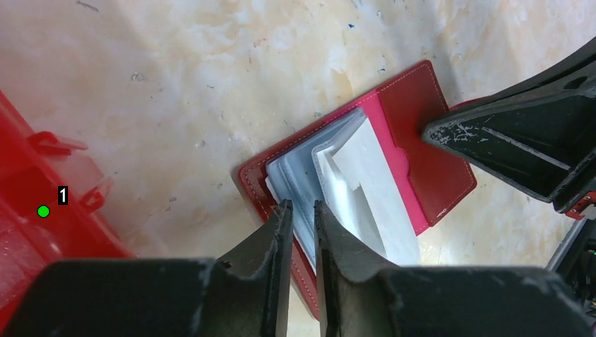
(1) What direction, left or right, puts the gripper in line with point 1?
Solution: Left
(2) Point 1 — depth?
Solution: 5.5 cm
